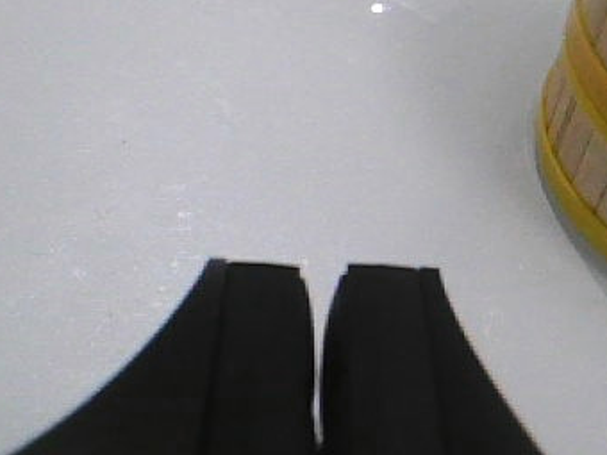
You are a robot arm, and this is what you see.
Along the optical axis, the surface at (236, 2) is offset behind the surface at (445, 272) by 114 mm.
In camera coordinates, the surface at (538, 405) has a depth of 342 mm.
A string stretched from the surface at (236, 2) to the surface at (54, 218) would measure 179 mm.
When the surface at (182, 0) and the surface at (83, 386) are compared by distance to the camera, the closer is the surface at (83, 386).
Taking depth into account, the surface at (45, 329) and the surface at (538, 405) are 192 mm apart.
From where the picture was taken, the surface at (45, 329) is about 350 mm away.
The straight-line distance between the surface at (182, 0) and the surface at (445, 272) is 226 mm.
